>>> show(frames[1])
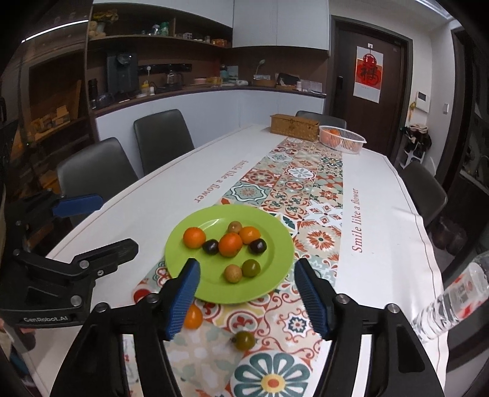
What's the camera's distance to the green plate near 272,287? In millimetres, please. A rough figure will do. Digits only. 243
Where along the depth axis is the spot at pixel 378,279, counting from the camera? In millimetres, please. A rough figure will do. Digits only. 262
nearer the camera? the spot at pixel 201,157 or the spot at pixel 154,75 spot at pixel 201,157
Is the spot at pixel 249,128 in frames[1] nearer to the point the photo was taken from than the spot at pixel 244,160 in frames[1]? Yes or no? No.
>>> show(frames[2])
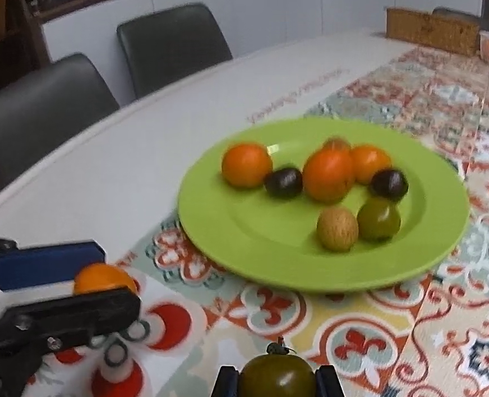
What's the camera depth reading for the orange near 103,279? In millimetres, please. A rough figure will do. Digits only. 129
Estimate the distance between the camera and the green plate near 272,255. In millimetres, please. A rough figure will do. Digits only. 201
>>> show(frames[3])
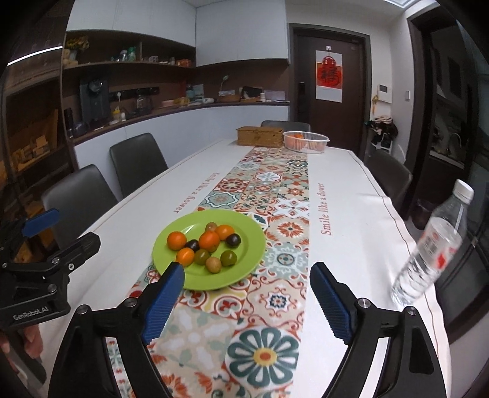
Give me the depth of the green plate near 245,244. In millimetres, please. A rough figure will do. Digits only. 351
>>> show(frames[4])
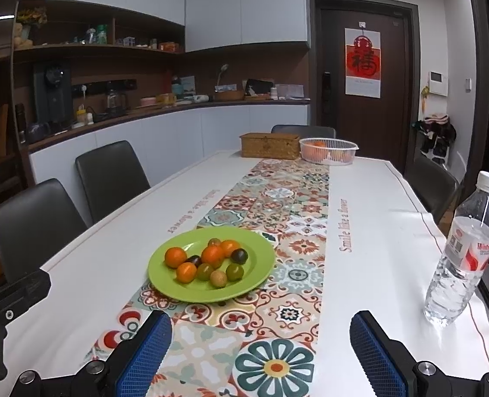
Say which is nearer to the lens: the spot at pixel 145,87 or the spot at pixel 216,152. spot at pixel 216,152
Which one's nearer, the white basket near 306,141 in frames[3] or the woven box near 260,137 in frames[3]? white basket
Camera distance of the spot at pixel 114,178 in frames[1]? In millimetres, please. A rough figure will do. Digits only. 698
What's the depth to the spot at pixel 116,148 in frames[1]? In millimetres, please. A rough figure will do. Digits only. 693
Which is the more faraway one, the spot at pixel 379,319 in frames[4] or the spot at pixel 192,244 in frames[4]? spot at pixel 192,244 in frames[4]
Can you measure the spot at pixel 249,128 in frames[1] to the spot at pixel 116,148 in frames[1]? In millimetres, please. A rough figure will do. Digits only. 728
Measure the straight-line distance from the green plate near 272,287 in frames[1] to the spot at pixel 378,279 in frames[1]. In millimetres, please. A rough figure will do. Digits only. 205
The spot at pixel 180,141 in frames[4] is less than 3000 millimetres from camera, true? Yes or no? Yes.
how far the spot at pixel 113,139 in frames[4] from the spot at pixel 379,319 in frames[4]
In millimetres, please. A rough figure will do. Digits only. 1377
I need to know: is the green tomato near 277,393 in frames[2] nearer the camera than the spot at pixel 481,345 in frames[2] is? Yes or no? Yes.
